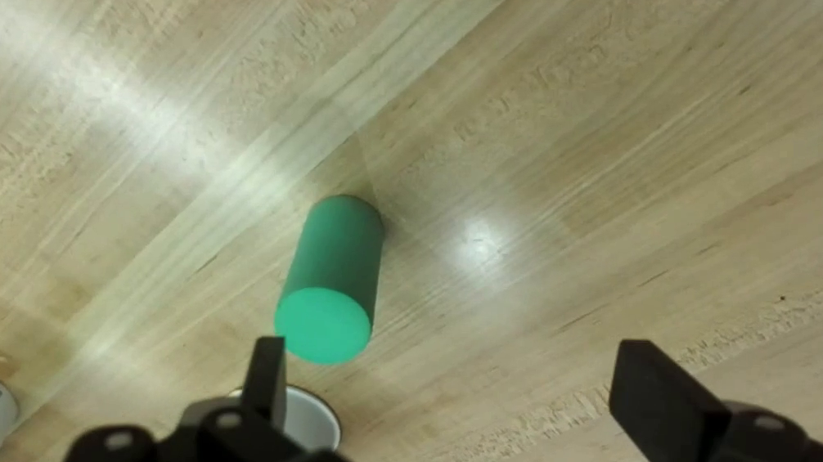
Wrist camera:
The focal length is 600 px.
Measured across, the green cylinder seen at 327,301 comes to 35 mm.
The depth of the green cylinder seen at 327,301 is 214 mm.
